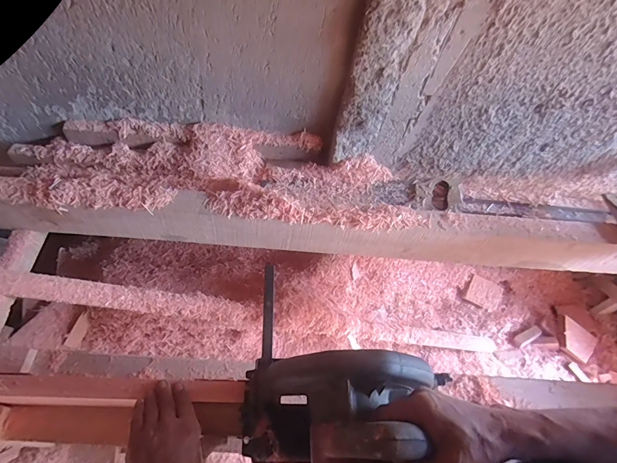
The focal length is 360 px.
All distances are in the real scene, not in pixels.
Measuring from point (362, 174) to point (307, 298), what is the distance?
374 millimetres

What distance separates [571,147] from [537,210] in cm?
20.2

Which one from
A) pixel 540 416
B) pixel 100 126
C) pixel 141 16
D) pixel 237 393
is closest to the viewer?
pixel 540 416

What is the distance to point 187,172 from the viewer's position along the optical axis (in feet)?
2.89

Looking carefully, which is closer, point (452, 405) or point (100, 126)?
point (452, 405)

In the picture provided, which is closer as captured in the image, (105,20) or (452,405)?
(452,405)

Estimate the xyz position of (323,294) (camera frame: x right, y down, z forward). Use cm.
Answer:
(4.4, 20.3, 114.8)

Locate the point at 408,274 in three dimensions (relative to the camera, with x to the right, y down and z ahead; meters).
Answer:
(0.371, 0.162, 1.366)

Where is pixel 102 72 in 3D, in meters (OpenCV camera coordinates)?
(-0.463, -0.357, 0.764)

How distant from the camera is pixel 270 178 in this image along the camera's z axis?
35.70 inches

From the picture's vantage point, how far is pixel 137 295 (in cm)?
83.0

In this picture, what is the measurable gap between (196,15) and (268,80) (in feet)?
0.64

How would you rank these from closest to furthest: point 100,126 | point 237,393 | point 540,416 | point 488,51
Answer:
1. point 540,416
2. point 237,393
3. point 488,51
4. point 100,126

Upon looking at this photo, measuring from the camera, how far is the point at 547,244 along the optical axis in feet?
2.79

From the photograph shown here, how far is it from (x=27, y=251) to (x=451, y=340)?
4.332ft

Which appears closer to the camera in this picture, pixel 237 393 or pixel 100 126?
pixel 237 393

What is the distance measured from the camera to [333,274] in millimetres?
1190

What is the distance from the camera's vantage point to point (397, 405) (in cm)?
36.2

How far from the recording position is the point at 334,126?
905 mm

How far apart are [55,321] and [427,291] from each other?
1.28 meters

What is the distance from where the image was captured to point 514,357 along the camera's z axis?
54.98 inches

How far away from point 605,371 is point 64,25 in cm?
196.9

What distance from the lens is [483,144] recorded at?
3.190 feet
